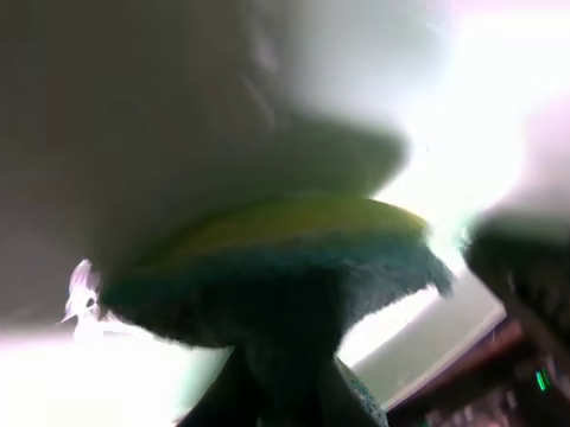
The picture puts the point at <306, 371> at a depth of 7.1 centimetres.
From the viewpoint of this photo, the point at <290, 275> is 7.5 centimetres away.
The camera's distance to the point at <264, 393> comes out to 7.0 centimetres.
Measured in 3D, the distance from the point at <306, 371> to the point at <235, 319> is 1.7 centimetres.
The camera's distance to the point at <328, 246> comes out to 7.6 centimetres.
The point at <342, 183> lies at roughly 8.3 centimetres from the camera.
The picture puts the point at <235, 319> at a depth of 7.7 centimetres.
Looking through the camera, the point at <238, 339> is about 7.7 centimetres away.
